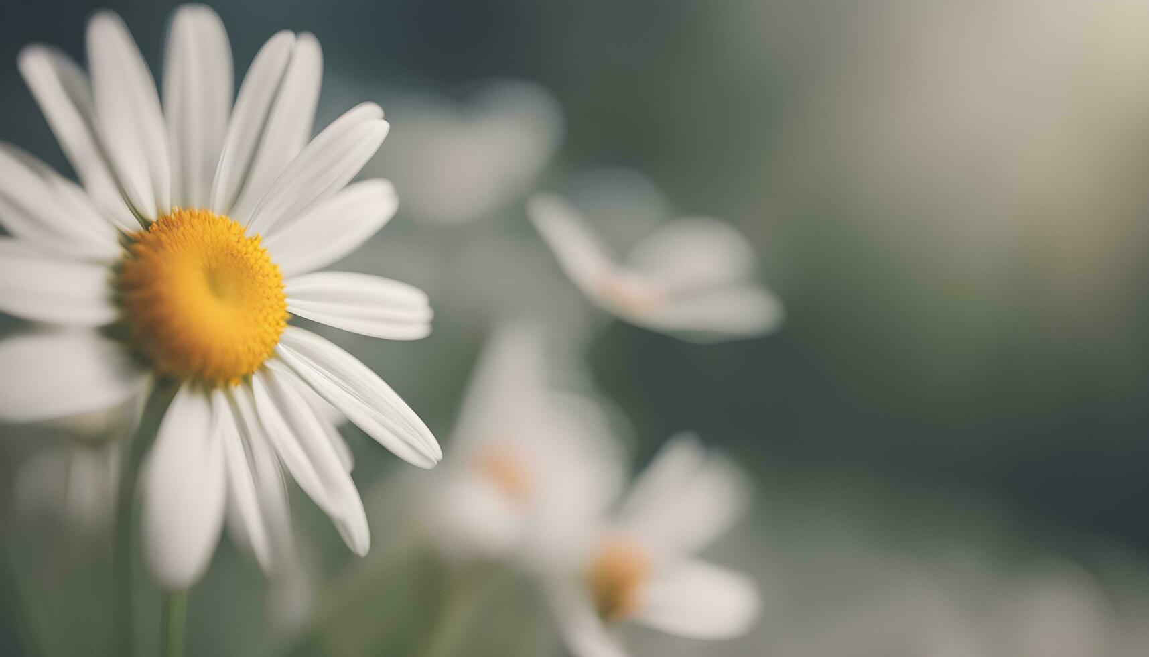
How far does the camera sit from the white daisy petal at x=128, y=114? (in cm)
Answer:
7.3 cm
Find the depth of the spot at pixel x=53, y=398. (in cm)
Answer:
6.4 cm
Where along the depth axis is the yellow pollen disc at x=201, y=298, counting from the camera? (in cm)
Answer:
7.4 cm
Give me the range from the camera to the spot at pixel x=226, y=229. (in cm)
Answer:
7.6 cm
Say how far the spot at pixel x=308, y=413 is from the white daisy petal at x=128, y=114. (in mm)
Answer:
26 mm
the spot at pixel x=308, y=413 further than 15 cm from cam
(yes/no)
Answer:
no
